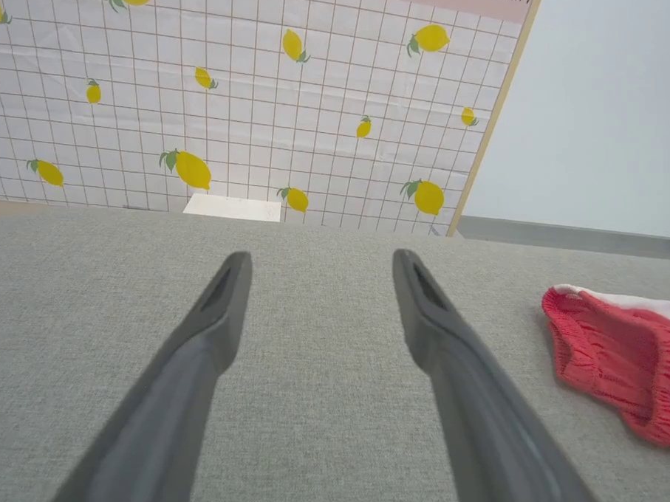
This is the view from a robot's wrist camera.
Which is nearer to the camera, would you say: the point at x=312, y=353 or the point at x=354, y=9? Reply in plain English.
The point at x=312, y=353 is closer.
How far from the camera would you say the point at x=100, y=203 is? Reply in plain English.
Its depth is about 85.9 cm.
Is the point at x=325, y=108 at less than 30 cm from the camera? Return a boolean.
false
depth of the point at x=94, y=139
Reply in plain English.
Roughly 76.8 cm.
